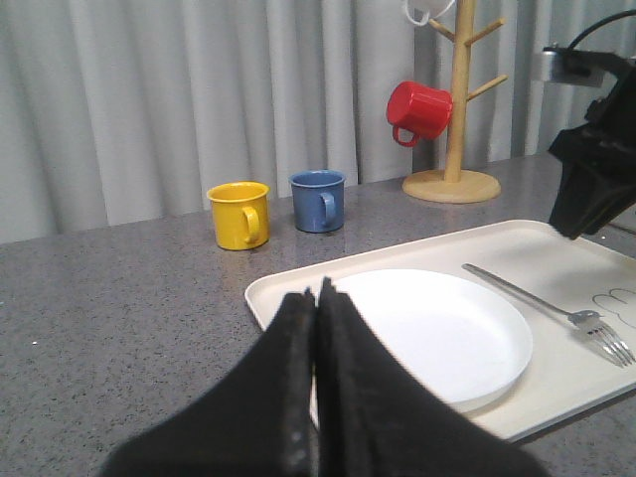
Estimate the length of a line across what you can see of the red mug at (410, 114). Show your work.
Physical span ≈ 9.4 cm
Opposite edges: (386, 107), (446, 124)
Span in pixels = sqrt((446 - 386)^2 + (124 - 107)^2) = 62 px
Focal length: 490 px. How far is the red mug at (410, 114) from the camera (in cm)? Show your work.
Distance from the camera = focal length * physical span / span in pixels = 490 * 9.4 / 62 = 74.3 cm
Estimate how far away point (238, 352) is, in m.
0.407
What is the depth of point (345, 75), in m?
0.773
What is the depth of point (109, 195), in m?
0.698
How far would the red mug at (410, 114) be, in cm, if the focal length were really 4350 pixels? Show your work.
Distance from the camera = focal length * physical span / span in pixels = 4350 * 9.4 / 62 = 659.5 cm
